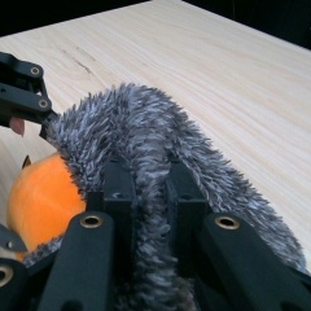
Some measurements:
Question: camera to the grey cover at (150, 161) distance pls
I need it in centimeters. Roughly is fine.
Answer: ~9 centimeters.

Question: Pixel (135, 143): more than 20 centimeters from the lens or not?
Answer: Nope.

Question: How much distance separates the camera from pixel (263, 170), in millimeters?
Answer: ~299 millimeters.

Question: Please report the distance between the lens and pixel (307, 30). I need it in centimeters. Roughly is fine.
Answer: ~146 centimeters.

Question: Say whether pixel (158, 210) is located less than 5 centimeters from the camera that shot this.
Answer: Nope.

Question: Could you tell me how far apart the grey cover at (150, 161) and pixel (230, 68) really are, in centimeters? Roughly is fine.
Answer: ~39 centimeters.

